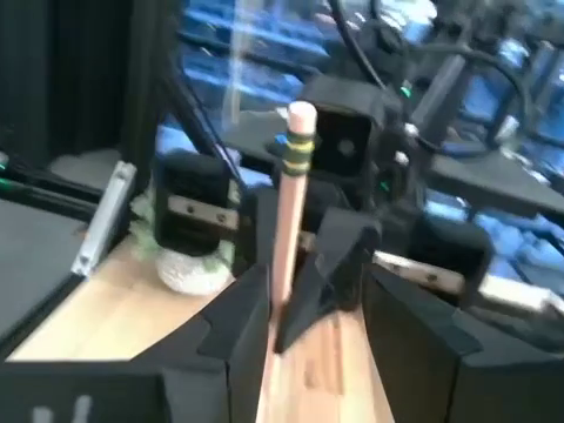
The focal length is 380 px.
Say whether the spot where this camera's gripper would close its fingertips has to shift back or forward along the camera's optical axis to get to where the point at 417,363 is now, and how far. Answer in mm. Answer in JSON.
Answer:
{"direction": "back", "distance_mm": 38}

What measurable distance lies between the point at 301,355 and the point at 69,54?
219.6cm

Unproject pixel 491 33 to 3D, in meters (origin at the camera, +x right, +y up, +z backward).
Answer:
(0.204, 0.173, -0.369)

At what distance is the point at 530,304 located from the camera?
621 mm

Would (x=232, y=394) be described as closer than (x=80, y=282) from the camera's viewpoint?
Yes

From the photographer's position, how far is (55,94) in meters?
1.982

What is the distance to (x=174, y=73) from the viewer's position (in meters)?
0.450

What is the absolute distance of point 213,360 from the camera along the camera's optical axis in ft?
0.188

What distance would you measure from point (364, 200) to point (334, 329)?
0.985 ft

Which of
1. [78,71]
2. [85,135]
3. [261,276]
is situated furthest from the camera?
[85,135]

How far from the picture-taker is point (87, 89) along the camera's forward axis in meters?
2.176

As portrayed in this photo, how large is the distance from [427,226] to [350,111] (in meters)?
0.073

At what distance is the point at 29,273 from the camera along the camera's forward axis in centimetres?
42.8

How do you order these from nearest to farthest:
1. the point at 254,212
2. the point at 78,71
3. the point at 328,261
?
the point at 328,261 < the point at 254,212 < the point at 78,71

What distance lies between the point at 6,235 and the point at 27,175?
0.127 meters

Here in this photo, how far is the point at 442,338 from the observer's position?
0.064 meters

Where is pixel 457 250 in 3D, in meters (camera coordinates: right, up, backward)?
(0.093, -0.021, -0.201)

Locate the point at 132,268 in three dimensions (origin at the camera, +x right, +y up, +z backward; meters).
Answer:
(-0.187, -0.071, -0.479)

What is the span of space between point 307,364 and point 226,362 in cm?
38.3

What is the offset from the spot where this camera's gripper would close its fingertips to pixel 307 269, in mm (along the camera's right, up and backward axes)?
(0, -8, -67)

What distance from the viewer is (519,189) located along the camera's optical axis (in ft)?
2.672

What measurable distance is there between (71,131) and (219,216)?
7.859ft

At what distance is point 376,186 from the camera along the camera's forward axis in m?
0.224

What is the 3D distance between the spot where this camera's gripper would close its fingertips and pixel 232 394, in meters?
0.053

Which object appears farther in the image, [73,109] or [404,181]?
[73,109]

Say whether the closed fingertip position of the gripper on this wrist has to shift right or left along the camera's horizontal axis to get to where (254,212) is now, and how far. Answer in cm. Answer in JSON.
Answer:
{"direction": "left", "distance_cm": 2.7}
